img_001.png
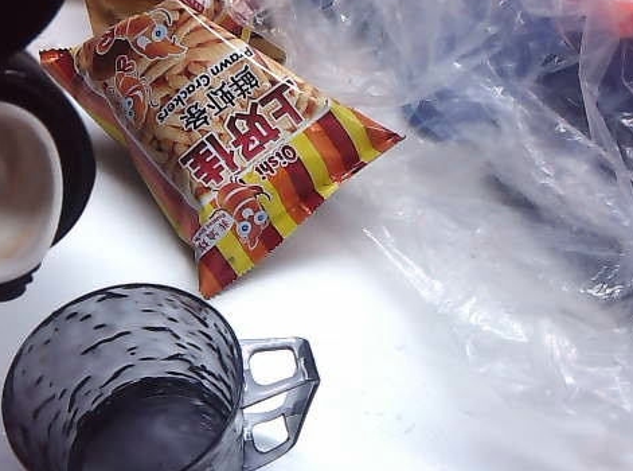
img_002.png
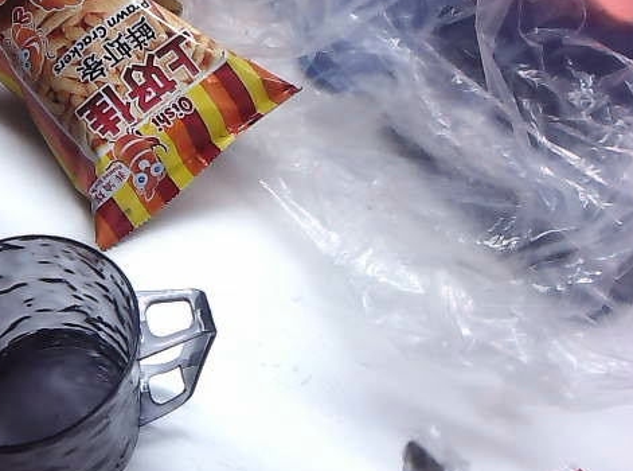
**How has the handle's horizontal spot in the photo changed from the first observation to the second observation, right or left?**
left

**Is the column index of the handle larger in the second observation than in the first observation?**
no

